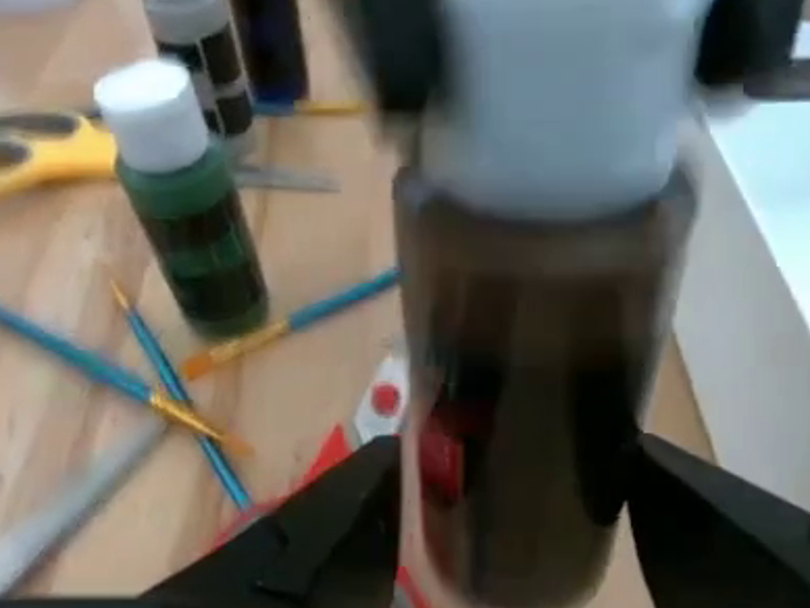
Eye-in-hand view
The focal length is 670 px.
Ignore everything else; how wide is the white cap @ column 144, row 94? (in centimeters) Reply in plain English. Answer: The real-world width of the white cap @ column 144, row 94 is close to 2.5 centimetres.
